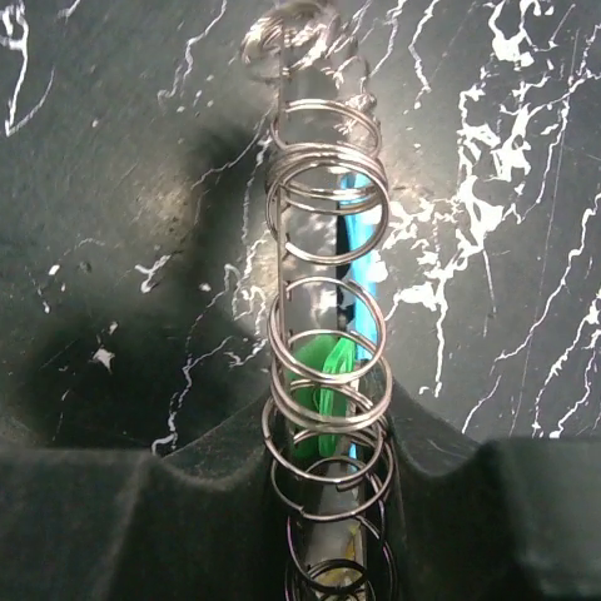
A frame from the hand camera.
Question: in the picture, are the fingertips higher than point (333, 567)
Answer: yes

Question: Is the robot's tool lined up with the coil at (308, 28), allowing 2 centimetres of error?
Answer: no

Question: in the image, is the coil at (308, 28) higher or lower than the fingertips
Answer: higher

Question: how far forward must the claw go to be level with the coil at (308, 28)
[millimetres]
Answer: 129

